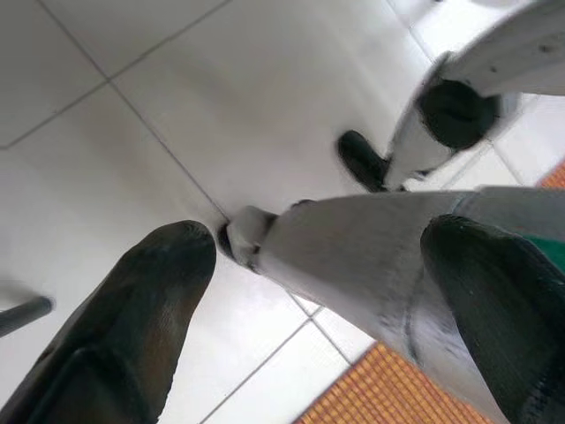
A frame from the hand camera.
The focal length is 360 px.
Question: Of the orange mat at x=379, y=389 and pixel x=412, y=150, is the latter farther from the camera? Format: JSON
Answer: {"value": false}

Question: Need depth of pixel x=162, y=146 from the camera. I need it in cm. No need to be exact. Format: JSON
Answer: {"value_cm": 61}

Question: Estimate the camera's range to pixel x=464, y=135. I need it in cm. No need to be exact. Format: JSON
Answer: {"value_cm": 37}

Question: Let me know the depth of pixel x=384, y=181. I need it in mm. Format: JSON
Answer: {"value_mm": 664}

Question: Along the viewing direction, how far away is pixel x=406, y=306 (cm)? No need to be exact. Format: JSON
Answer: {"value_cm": 13}

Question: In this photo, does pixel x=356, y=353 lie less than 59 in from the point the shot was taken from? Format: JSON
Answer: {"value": true}

